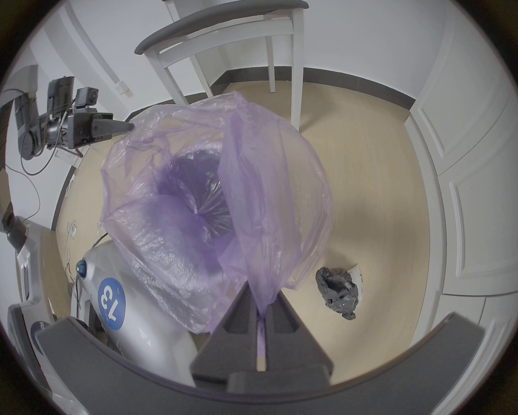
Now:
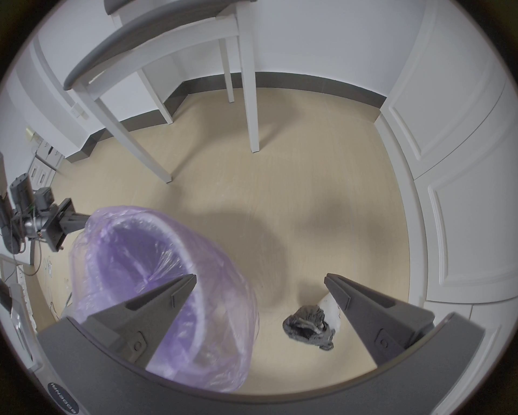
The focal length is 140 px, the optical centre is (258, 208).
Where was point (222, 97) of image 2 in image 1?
[263, 88]
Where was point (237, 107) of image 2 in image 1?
[278, 97]
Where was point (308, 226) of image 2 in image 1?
[339, 202]
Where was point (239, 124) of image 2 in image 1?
[280, 111]
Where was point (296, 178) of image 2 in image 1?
[330, 161]
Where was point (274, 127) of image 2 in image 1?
[312, 116]
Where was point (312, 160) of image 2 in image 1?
[345, 147]
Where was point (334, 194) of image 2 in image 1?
[364, 179]
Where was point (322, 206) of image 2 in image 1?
[352, 188]
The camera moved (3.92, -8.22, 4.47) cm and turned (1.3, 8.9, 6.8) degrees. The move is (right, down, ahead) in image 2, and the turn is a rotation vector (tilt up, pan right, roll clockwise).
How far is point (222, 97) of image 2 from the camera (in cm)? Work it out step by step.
In image 1: (263, 88)
Lens distortion: too large to triangulate
Depth by eye ≈ 60.5 cm
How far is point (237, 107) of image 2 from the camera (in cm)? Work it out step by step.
In image 1: (278, 97)
Lens distortion: too large to triangulate
Depth by eye ≈ 56.6 cm
